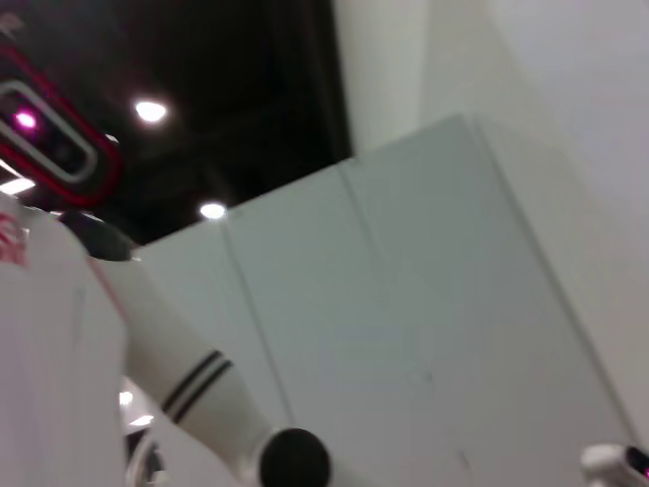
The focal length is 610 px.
Point column 227, row 57 and point column 224, row 255 differ in depth, and the closer of them is point column 224, row 255.
Point column 608, row 125 and point column 518, row 350 differ in depth, and the closer of them is point column 608, row 125.
In this image, the depth of point column 172, row 263 is roughly 1.58 meters.
The distance from the camera to point column 489, row 346 is 1.40 meters.
